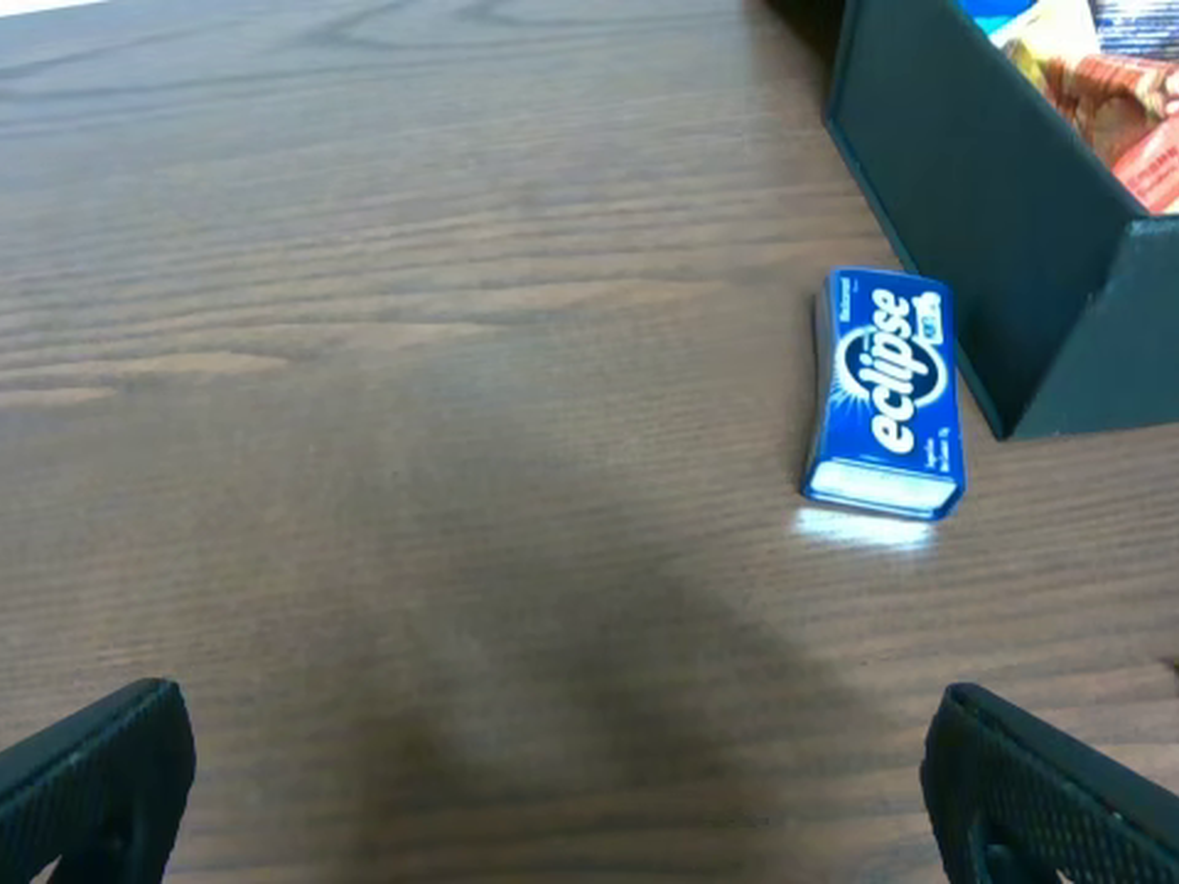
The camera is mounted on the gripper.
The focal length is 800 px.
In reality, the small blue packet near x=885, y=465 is 1.4 inches wide.
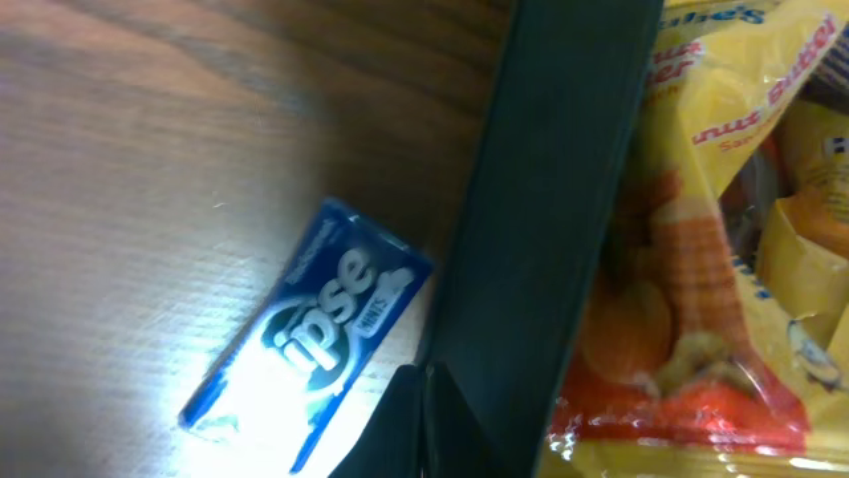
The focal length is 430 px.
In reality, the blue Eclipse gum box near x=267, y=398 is 1.3 inches wide.
